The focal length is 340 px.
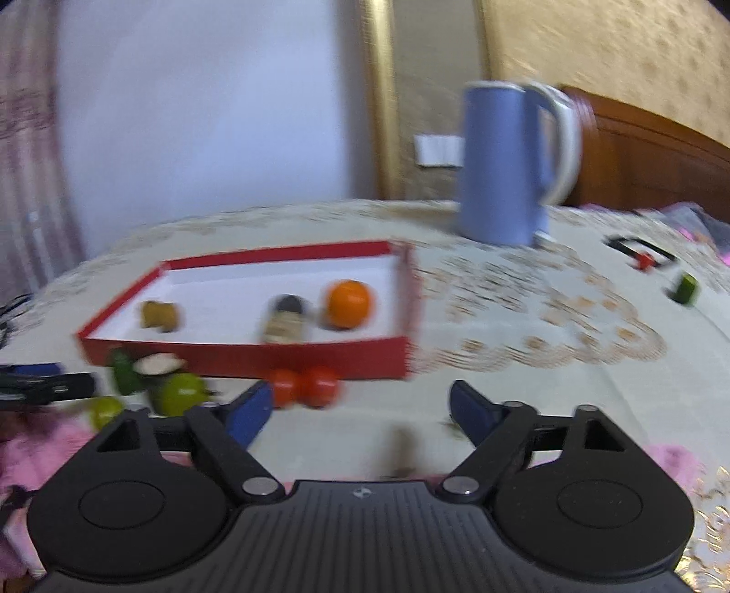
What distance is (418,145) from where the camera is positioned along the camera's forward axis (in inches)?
34.73

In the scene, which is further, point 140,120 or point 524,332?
point 140,120

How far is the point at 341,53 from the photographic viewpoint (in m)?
0.823

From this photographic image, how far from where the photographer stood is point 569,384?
0.650 ft

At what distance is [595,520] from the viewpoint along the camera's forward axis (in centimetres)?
3.9

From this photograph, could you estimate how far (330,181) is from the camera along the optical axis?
39.91 inches

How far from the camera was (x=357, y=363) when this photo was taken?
21.9 centimetres

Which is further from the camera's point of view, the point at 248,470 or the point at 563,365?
the point at 563,365

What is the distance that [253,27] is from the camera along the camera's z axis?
765 millimetres

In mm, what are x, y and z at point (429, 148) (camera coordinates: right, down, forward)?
(193, -446, 885)

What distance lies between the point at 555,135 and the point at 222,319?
433 millimetres

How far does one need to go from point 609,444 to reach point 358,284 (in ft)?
0.760

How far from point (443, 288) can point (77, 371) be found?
38.6 cm

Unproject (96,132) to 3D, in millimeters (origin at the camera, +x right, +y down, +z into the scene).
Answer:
(-990, -643, 854)

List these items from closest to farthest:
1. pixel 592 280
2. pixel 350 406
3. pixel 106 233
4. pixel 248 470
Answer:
pixel 248 470
pixel 350 406
pixel 592 280
pixel 106 233

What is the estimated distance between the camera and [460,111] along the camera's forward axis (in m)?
0.838

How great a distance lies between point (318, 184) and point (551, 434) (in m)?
1.040

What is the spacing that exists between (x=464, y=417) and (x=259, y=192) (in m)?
1.053

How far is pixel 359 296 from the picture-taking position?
10.75 inches

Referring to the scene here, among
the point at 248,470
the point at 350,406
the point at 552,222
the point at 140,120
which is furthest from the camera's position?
the point at 140,120

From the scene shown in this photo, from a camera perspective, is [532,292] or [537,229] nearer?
[532,292]

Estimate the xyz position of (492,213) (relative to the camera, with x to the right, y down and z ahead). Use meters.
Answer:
(0.177, -0.124, 0.427)

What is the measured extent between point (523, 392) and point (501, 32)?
1110 mm
